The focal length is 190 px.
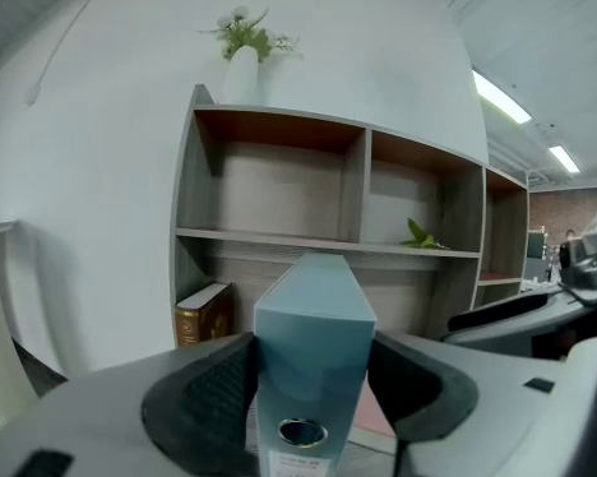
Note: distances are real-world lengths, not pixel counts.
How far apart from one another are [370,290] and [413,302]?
0.486ft

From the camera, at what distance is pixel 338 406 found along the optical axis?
0.097 m

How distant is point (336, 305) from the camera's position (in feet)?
0.359

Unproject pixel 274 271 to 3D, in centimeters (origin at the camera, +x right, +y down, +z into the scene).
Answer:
(-5.4, 7.4, 43.2)

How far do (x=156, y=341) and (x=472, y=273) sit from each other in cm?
82.6

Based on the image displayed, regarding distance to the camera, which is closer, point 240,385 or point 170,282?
point 240,385

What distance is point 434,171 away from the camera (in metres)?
0.429

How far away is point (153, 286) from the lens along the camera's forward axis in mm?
424

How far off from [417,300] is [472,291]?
15.6 cm

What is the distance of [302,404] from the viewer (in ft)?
0.327

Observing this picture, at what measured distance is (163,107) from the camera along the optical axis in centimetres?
39.7

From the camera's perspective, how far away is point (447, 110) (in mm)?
448

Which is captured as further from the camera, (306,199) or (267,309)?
(306,199)

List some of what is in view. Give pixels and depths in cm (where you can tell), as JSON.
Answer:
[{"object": "brown book", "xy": [204, 314], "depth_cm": 28.6}, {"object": "potted plant", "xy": [243, 37]}]

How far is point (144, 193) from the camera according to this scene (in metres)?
0.410

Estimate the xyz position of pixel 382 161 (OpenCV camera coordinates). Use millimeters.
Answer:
(207, -194, 434)

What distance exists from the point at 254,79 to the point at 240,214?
0.302 m

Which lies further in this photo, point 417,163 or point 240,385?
point 417,163
